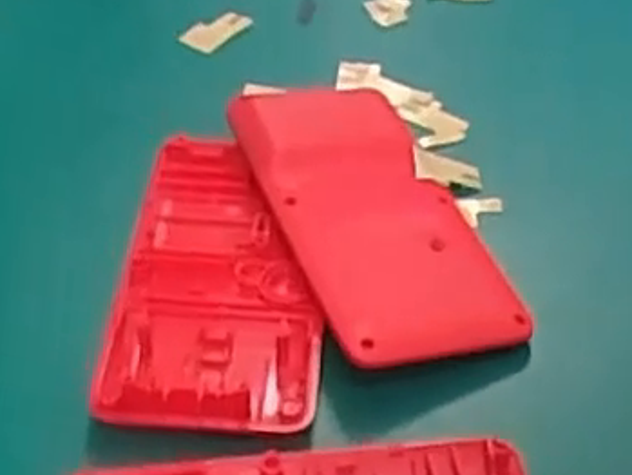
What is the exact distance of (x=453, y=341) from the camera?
1.127ft

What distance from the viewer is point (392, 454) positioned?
32.5 centimetres

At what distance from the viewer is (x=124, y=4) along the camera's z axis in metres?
0.49

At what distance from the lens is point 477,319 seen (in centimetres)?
35.1

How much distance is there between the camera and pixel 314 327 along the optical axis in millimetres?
352

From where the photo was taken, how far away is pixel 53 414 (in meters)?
0.57

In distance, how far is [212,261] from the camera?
14.65 inches

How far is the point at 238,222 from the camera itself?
0.39m

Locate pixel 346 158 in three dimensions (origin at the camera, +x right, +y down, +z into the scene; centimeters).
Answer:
(1.0, -2.6, 39.3)

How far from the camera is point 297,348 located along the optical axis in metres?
0.35

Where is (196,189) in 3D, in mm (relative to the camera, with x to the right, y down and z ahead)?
(-39, -16, 399)

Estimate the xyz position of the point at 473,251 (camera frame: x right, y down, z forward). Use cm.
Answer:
(5.0, 0.4, 37.9)
